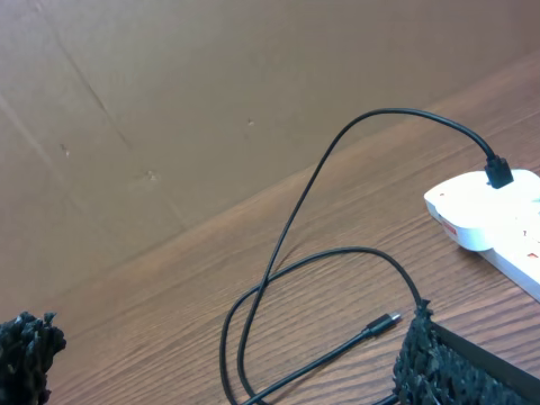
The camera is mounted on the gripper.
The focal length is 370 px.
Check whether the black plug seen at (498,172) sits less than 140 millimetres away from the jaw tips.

No

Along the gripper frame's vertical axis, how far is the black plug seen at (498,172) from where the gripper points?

Down: 21 millimetres

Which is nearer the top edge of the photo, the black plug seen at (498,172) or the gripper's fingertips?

The black plug seen at (498,172)

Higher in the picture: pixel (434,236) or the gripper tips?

Pixel (434,236)

